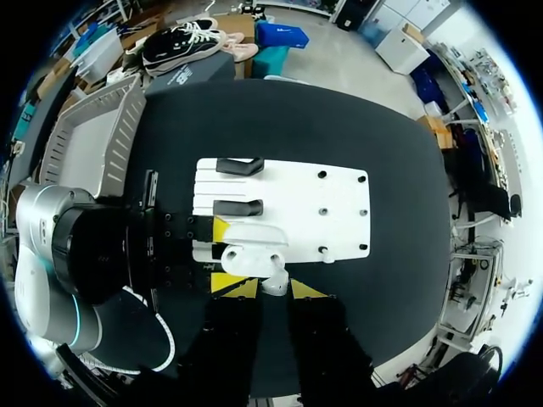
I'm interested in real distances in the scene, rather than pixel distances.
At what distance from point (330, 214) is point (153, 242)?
25.0 centimetres

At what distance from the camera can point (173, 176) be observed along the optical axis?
25.6cm

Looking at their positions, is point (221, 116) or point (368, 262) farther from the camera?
point (368, 262)

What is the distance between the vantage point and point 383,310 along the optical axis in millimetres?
299

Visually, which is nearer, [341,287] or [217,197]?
[217,197]

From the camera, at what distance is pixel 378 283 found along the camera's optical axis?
300 mm

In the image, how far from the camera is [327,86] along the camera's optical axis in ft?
3.945

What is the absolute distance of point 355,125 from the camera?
31.6 cm

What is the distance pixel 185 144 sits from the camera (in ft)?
0.863

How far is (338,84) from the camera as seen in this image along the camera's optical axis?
122.7 centimetres

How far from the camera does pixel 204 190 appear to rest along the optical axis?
0.839ft

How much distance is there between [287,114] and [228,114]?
106mm

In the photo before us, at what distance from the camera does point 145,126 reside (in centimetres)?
25.3

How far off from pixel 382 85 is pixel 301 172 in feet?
6.805

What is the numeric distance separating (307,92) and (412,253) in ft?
1.401

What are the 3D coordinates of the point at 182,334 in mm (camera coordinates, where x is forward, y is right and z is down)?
(237, -167, 220)

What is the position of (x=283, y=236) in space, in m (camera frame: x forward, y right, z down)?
(0.129, 0.006, 0.017)

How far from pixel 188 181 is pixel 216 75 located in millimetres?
437

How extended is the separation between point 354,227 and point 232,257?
229 millimetres

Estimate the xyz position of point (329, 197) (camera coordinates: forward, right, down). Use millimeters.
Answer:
(284, 89, -25)

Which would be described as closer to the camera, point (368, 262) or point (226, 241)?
point (226, 241)
